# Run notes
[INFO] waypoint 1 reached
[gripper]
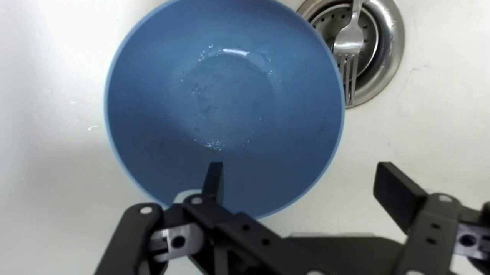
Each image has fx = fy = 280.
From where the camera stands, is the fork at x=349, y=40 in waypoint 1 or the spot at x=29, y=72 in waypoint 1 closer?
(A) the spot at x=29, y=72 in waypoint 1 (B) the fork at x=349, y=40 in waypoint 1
(A) the spot at x=29, y=72 in waypoint 1
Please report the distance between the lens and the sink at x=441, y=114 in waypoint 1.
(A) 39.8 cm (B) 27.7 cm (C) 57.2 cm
(B) 27.7 cm
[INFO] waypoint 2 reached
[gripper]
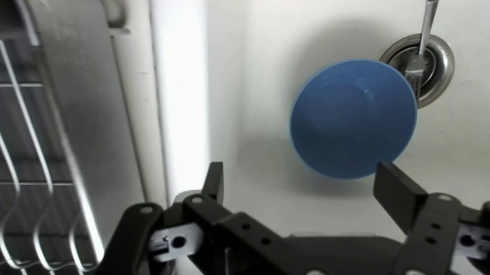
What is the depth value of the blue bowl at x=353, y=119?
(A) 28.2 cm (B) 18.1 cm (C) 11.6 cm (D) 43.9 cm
(D) 43.9 cm
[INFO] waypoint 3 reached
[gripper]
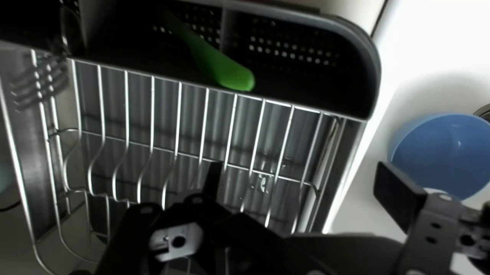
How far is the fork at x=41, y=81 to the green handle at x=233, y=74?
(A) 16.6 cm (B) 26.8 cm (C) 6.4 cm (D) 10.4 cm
(B) 26.8 cm
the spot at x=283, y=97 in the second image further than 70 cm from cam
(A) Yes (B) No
(B) No
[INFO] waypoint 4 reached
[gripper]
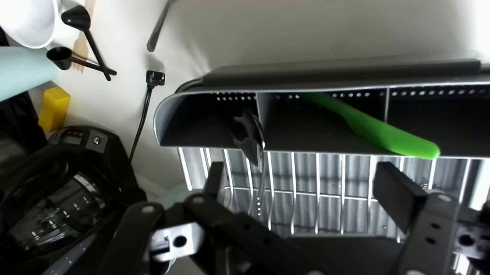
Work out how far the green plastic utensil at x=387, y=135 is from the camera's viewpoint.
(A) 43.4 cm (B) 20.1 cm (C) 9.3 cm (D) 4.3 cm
(B) 20.1 cm
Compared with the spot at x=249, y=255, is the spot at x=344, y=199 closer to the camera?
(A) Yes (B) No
(B) No
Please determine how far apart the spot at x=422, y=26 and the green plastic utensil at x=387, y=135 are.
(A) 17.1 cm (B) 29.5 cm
(A) 17.1 cm
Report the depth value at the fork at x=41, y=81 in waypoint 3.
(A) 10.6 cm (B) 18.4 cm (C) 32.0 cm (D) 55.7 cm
(C) 32.0 cm
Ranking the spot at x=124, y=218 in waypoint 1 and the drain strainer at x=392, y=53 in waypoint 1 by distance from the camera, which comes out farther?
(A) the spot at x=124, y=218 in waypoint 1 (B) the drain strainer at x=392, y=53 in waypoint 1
(B) the drain strainer at x=392, y=53 in waypoint 1
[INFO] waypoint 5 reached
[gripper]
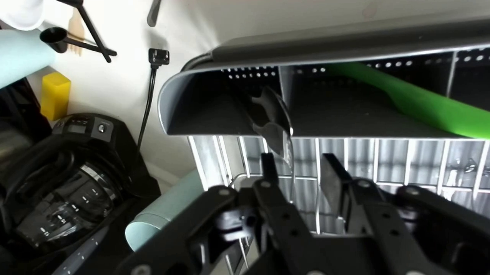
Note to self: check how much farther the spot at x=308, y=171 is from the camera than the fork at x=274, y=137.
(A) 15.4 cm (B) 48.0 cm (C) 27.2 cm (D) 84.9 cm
(A) 15.4 cm
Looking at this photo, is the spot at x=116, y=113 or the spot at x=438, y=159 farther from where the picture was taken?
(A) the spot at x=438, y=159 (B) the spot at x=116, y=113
(B) the spot at x=116, y=113
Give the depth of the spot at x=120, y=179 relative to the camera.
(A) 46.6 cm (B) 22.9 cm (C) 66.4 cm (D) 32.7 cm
(A) 46.6 cm
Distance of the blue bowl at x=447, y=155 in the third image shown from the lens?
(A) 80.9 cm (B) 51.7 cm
(B) 51.7 cm
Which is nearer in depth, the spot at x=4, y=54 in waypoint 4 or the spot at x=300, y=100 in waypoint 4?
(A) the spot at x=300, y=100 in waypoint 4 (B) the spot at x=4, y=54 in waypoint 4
(A) the spot at x=300, y=100 in waypoint 4
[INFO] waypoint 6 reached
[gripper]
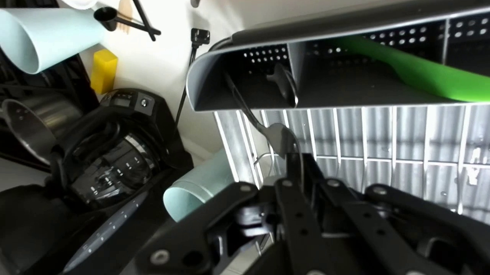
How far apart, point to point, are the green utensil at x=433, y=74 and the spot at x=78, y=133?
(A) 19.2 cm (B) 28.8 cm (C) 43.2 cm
(C) 43.2 cm
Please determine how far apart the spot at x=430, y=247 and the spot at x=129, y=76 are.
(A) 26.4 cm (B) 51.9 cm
(B) 51.9 cm
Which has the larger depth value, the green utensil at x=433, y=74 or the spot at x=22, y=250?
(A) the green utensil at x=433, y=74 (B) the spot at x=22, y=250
(B) the spot at x=22, y=250
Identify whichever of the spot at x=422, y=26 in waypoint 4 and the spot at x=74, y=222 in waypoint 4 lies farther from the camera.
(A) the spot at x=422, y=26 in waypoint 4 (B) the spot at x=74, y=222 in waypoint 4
(B) the spot at x=74, y=222 in waypoint 4
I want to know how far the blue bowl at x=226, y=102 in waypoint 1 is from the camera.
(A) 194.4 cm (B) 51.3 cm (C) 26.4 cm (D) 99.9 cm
(C) 26.4 cm
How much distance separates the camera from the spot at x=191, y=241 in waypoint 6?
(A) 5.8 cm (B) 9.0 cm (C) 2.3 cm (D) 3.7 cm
(B) 9.0 cm
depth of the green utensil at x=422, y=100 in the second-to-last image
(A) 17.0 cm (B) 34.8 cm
(A) 17.0 cm
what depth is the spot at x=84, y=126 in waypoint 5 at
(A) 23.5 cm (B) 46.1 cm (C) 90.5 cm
(B) 46.1 cm
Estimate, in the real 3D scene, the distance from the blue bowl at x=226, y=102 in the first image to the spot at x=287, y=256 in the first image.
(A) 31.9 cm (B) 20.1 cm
(B) 20.1 cm
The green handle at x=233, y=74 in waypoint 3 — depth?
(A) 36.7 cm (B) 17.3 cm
(B) 17.3 cm
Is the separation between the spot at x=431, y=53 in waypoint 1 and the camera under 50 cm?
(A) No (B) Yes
(B) Yes
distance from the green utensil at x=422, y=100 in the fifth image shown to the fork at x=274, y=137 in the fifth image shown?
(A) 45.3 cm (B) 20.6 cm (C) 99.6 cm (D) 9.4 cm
(D) 9.4 cm
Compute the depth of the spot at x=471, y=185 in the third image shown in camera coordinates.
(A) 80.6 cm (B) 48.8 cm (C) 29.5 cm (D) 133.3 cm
(B) 48.8 cm
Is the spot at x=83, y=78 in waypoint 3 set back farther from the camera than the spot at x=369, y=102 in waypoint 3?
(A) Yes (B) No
(A) Yes
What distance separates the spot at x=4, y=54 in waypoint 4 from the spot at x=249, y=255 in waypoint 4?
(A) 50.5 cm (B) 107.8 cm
(A) 50.5 cm
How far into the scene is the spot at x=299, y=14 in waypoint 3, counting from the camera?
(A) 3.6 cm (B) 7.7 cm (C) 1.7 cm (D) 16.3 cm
(D) 16.3 cm
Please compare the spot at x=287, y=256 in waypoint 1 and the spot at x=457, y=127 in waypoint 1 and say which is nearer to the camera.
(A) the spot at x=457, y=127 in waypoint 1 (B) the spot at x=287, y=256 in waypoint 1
(B) the spot at x=287, y=256 in waypoint 1
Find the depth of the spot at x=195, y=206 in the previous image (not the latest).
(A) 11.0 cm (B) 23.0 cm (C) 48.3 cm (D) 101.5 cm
(A) 11.0 cm
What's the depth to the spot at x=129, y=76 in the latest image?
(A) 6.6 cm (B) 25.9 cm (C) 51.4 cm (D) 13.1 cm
(C) 51.4 cm
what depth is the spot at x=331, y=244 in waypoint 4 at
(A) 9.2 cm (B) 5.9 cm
(A) 9.2 cm
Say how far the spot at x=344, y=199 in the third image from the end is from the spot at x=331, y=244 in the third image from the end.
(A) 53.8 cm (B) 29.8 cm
(B) 29.8 cm
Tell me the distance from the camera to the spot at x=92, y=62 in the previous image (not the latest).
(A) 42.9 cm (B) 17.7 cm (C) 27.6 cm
(A) 42.9 cm
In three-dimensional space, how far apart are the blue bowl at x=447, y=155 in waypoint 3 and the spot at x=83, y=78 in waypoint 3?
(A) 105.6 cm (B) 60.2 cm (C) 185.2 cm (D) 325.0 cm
(B) 60.2 cm
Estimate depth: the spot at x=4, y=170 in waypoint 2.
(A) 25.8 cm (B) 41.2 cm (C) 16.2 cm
(A) 25.8 cm
